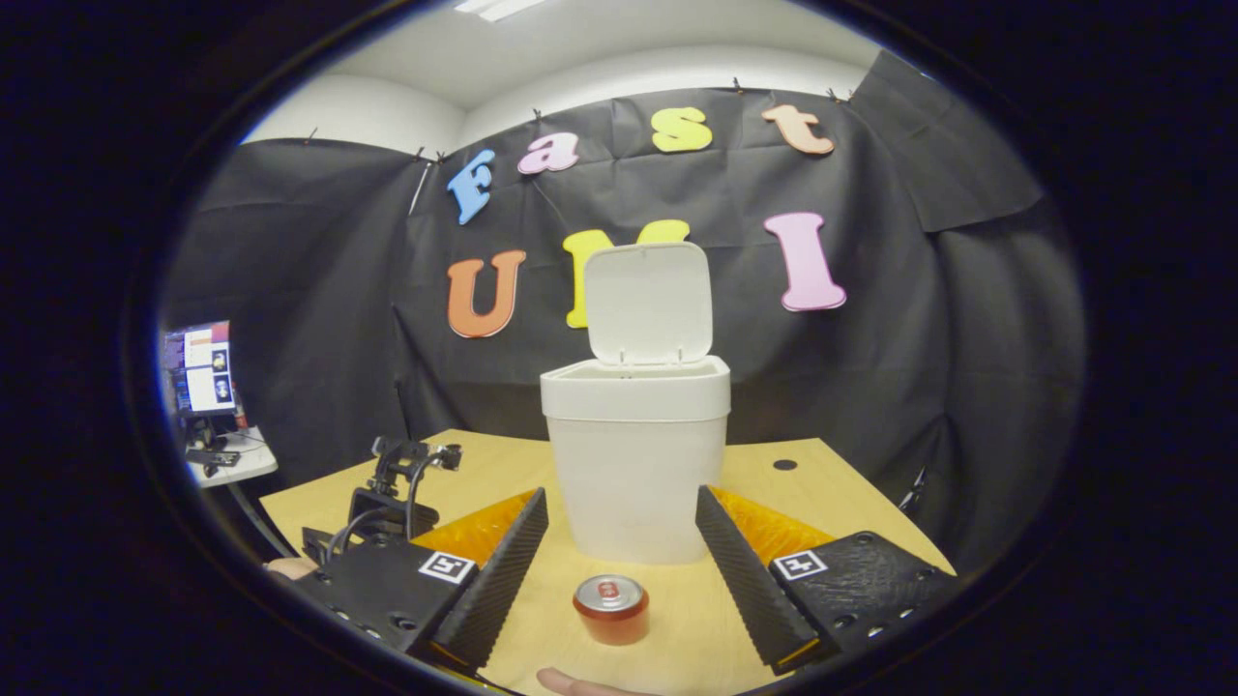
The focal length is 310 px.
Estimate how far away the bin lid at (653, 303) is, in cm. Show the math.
Physical size ≈ 19.2 cm
Edge pixels: (586, 307), (711, 301)
Size in pixels = √((711 - 586)² + (307 - 301)²) = 125 px
Depth = focal length · physical size / size in pixels = 310 · 19.2 / 125 = 47.6 cm
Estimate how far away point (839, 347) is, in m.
0.621
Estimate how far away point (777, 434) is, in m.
0.700
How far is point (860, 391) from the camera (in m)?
0.609
